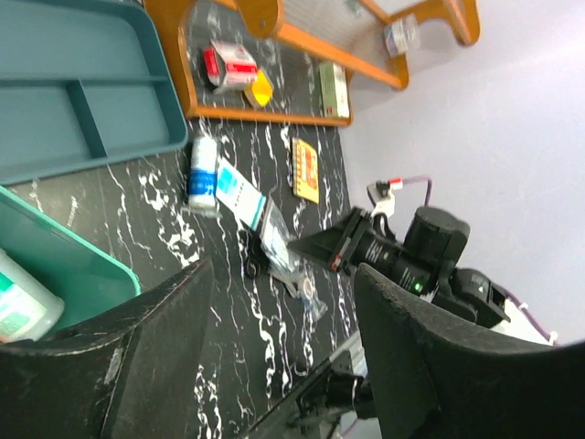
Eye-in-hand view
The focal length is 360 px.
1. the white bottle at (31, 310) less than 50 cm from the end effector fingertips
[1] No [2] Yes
[2] Yes
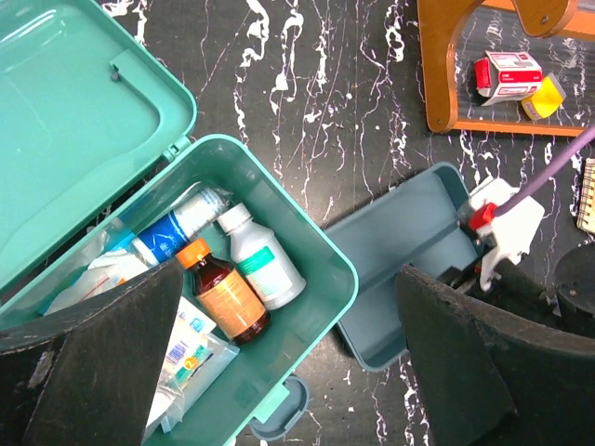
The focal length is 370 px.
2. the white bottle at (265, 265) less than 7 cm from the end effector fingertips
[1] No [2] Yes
[1] No
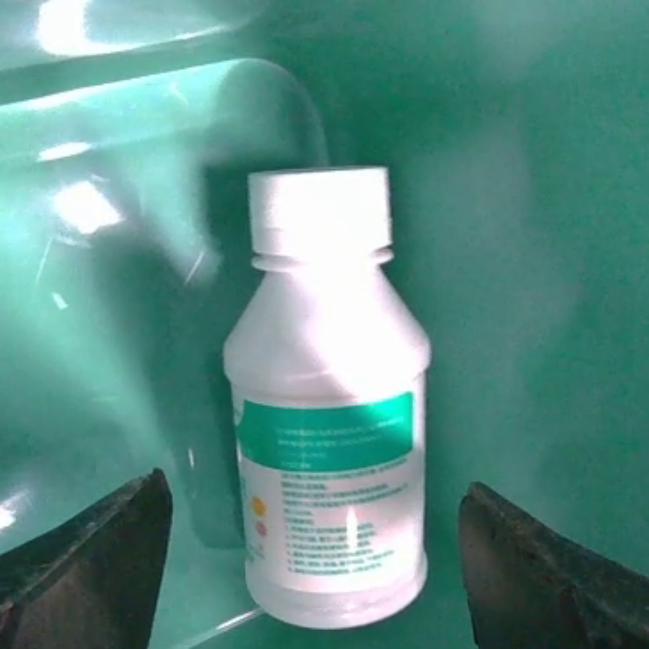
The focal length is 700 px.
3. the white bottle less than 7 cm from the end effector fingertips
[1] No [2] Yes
[2] Yes
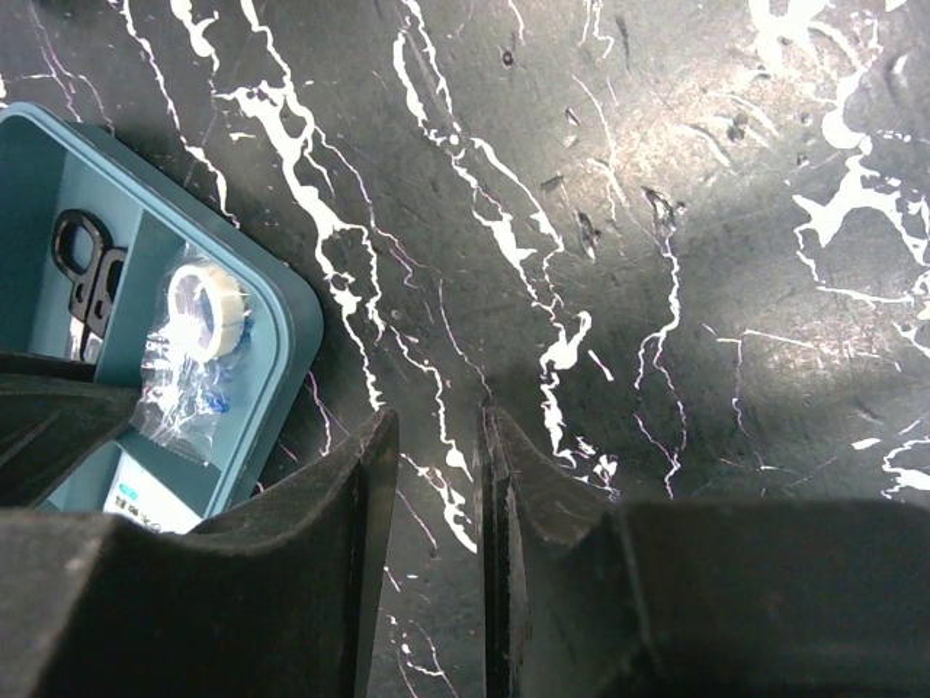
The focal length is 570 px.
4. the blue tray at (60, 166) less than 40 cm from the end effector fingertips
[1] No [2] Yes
[2] Yes
